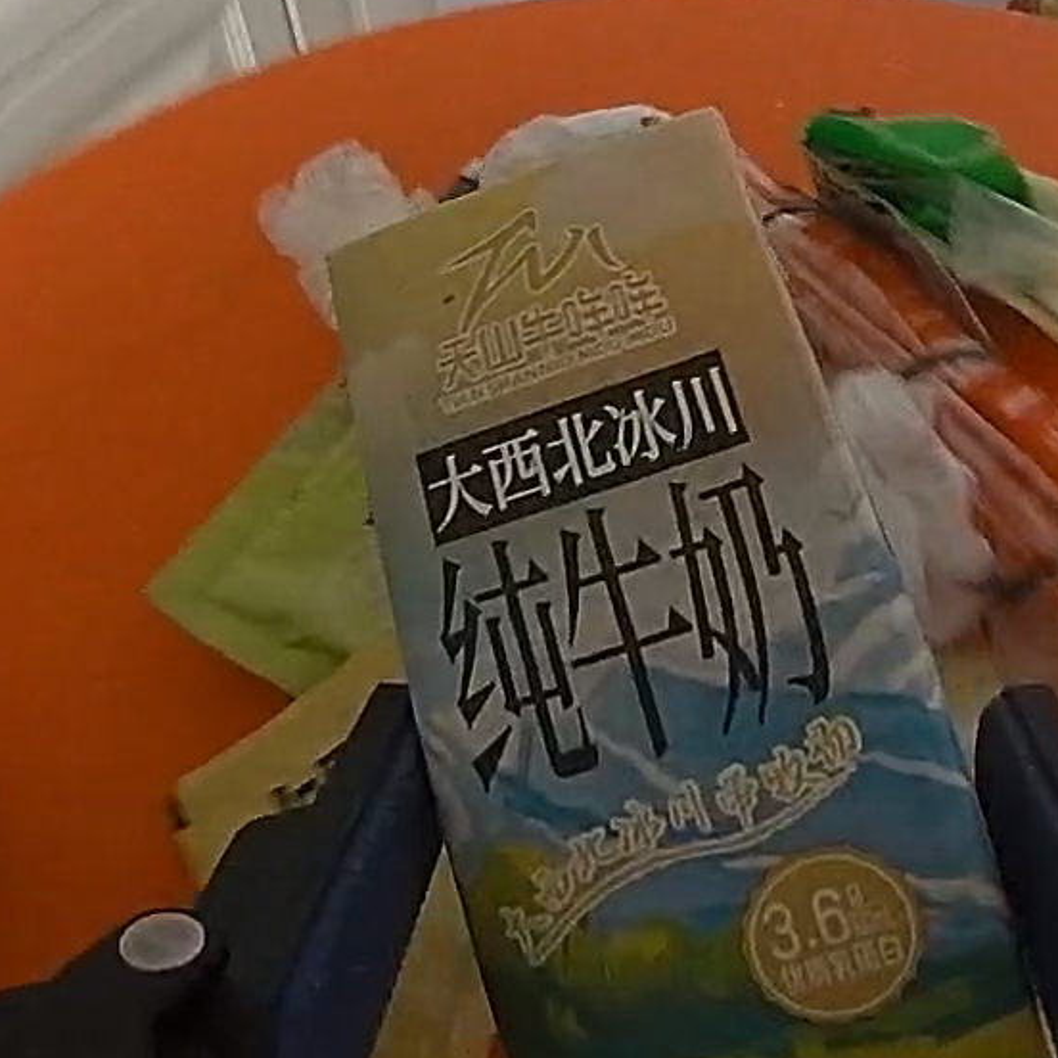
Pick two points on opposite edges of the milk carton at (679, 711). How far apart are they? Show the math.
Real span ≈ 4.5 cm
Edge pixels: (432, 784), (924, 639)
Span in pixels = √((924 - 432)² + (784 - 639)²) = 513 px
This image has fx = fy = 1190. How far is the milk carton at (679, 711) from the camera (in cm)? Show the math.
Depth = focal length × real span / span in pixels = 1190 × 4.5 / 513 = 10.4 cm
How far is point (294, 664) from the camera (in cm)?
18.9
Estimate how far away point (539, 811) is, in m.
0.097
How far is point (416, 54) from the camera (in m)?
0.332
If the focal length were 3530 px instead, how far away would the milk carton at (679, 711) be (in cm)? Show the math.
Depth = focal length × real span / span in pixels = 3530 × 4.5 / 513 = 31.0 cm
